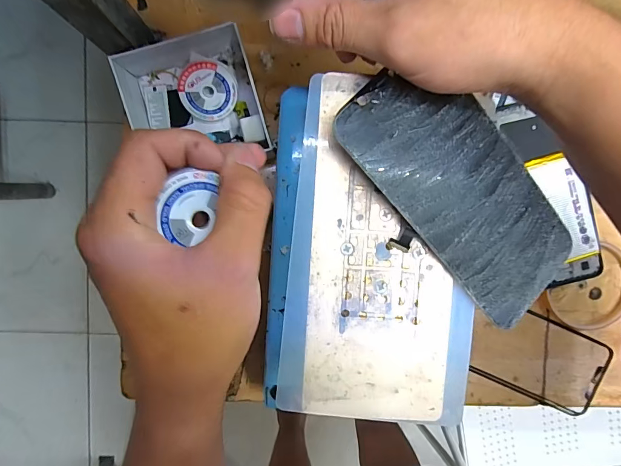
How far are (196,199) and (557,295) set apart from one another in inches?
13.47

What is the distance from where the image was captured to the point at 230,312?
0.514 feet

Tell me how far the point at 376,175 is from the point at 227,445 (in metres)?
1.128

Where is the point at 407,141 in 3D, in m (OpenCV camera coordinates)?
(0.050, -0.047, 0.188)

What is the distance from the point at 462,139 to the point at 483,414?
630 millimetres

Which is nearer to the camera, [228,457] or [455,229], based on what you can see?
[455,229]

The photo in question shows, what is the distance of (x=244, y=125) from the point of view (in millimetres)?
290

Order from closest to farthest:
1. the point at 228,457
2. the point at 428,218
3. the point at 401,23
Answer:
the point at 401,23 < the point at 428,218 < the point at 228,457

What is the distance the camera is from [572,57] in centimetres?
15.0

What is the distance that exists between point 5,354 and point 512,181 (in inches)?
55.17

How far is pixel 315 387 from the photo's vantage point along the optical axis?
204mm

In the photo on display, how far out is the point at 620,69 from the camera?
0.147 m

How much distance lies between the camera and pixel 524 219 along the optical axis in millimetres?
212

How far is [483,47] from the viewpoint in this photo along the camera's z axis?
0.494 feet

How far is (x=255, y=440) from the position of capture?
1091 mm

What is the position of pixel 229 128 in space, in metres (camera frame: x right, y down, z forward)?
(-0.072, -0.092, 0.322)

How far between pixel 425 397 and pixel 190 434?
127 millimetres

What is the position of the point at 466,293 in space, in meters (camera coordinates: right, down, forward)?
(0.088, 0.034, 0.204)

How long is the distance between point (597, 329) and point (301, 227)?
33.2 cm

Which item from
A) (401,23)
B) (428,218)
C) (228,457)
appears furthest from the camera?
(228,457)

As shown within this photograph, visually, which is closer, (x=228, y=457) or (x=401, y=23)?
(x=401, y=23)

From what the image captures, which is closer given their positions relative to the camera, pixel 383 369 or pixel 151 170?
pixel 151 170

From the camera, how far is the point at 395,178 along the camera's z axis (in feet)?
0.614
